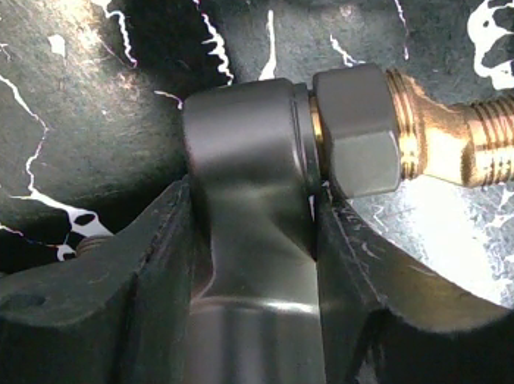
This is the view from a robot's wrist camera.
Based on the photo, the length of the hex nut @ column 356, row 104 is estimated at 1.1 inches.
